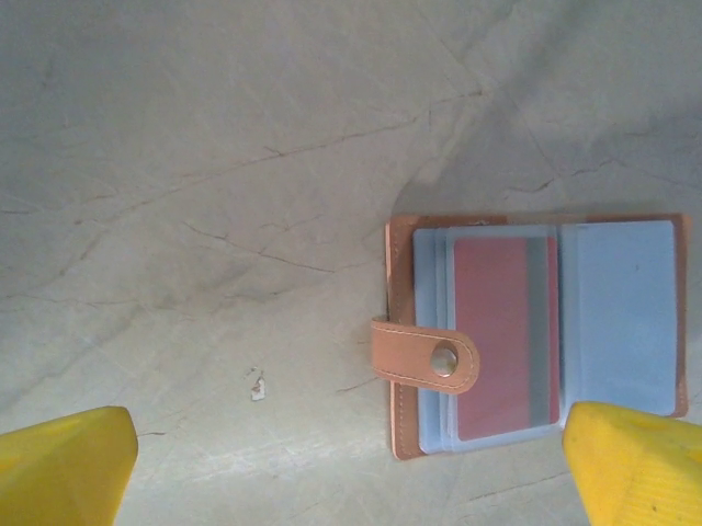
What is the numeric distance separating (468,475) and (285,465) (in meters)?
0.09

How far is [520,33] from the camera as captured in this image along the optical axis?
0.20 meters

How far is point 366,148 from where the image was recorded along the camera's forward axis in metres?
0.18

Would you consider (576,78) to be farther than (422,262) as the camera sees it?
Yes

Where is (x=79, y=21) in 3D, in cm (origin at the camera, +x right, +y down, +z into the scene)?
(-9.3, -8.5, 14.9)

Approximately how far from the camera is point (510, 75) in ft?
0.65

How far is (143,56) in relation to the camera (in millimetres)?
155

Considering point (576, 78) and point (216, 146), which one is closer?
point (216, 146)

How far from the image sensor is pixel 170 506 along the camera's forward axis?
0.525 ft

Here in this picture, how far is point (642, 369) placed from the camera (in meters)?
0.21

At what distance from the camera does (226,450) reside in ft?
0.54

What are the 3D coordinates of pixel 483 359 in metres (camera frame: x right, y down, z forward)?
(0.059, 0.041, 0.185)

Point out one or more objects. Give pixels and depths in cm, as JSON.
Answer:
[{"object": "reddish credit card", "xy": [498, 335], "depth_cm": 18.7}, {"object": "card holder", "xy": [538, 330], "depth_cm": 19.2}]

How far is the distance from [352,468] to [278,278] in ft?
0.28

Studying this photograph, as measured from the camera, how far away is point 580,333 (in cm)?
19.9

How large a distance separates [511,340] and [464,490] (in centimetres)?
7.3

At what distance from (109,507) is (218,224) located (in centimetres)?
10.1

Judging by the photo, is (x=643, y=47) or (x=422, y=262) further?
(x=643, y=47)
